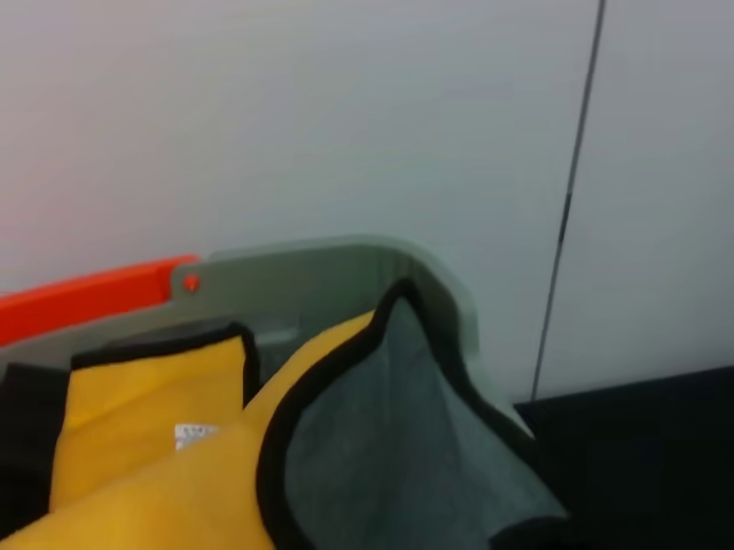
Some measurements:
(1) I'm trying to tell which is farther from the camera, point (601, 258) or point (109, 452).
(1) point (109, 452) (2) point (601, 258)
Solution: 2
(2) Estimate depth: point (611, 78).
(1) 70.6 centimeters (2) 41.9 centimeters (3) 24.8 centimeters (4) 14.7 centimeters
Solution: 2
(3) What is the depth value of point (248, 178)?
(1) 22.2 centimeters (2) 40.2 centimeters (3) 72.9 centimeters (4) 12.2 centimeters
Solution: 2
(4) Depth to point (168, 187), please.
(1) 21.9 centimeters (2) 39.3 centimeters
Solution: 2
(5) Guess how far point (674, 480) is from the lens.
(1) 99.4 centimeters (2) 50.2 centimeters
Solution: 2
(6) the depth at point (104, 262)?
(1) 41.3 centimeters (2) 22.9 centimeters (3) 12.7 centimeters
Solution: 1
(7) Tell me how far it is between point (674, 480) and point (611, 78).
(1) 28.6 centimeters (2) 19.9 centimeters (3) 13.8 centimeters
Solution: 1
